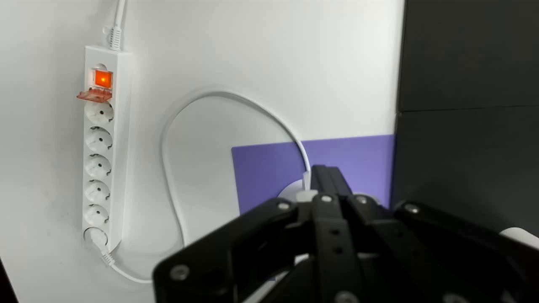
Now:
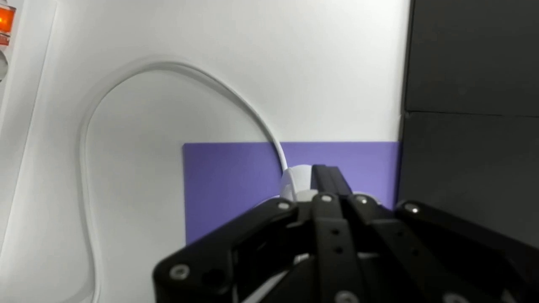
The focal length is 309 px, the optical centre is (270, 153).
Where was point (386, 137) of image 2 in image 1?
[384, 131]
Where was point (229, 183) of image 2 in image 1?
[266, 172]
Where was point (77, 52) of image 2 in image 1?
[151, 89]
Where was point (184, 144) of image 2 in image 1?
[232, 148]
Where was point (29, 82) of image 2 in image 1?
[124, 115]
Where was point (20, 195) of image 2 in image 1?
[128, 186]
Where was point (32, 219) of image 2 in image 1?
[138, 201]
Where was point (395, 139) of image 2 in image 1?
[391, 133]
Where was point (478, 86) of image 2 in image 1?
[462, 86]
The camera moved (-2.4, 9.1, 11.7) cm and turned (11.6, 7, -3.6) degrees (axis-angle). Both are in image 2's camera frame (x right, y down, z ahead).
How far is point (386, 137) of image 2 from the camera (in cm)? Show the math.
In image 1: (384, 131)
Lens distortion: small
With the camera's turn undone = (384, 131) rotated by (-11.6, -7, 3.6) degrees = (343, 199)
Disparity in y = 199 - 137 = 62 px
Pixels from centre = 199 - 153 = 46 px
Depth = (focal length * move down - pixels from centre * move ahead) / disparity = (309 * 9.1 - 46 * 11.7) / 62 = (2811.9 - 538.2) / 62 = 2273.7 / 62 = 36.7 cm
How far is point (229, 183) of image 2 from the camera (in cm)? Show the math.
In image 1: (266, 172)
Lens distortion: small
With the camera's turn undone = (266, 172) rotated by (-11.6, -7, 3.6) degrees = (224, 235)
Disparity in y = 235 - 183 = 52 px
Pixels from centre = 235 - 153 = 82 px
Depth = (focal length * move down - pixels from centre * move ahead) / disparity = (309 * 9.1 - 82 * 11.7) / 52 = (2811.9 - 959.4) / 52 = 1852.5 / 52 = 35.6 cm
